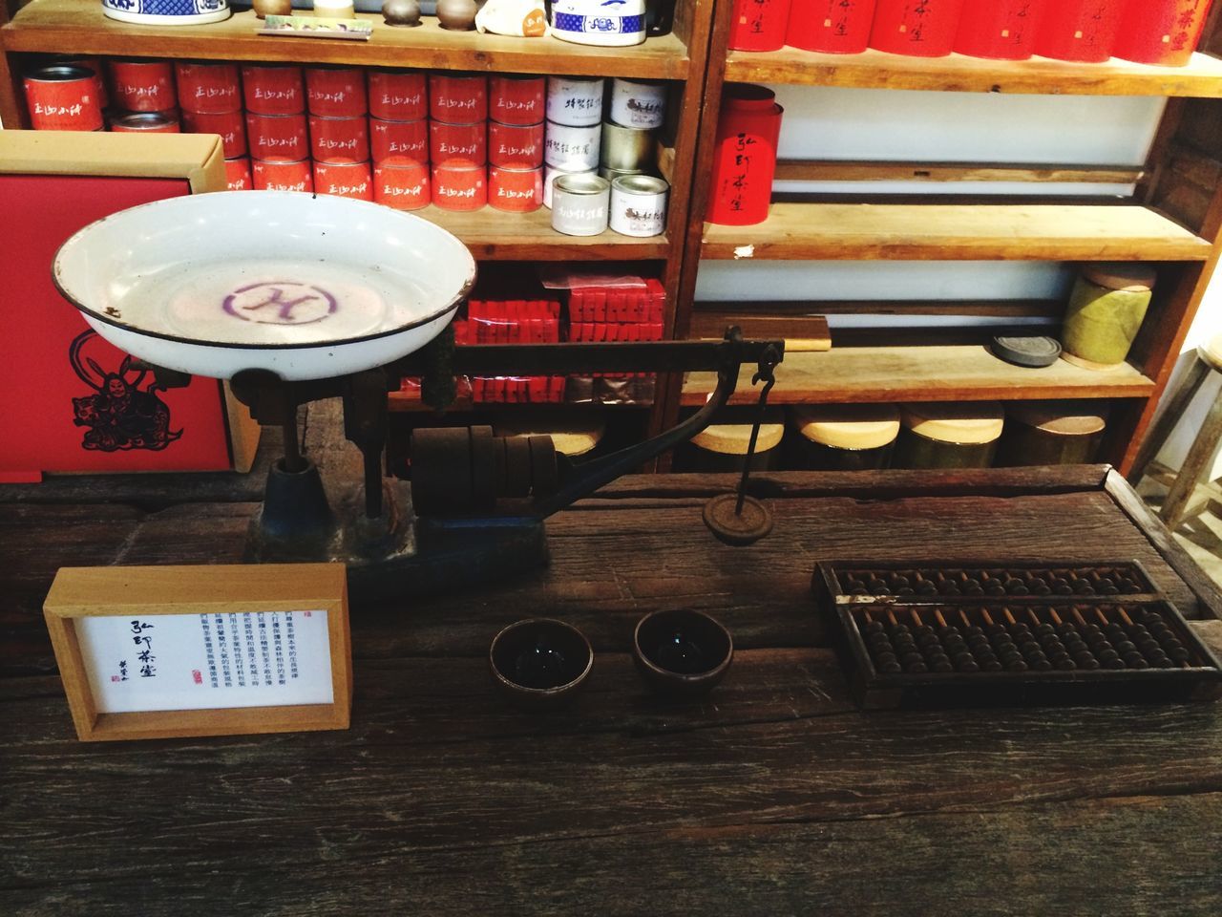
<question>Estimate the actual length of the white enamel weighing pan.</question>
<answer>27.1 cm</answer>
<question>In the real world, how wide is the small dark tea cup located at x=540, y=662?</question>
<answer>6.9 cm</answer>
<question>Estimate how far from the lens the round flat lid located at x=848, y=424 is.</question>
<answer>196.6 cm</answer>
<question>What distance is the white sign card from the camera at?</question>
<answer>97.0 cm</answer>
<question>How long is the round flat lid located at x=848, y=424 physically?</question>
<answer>13.2 cm</answer>
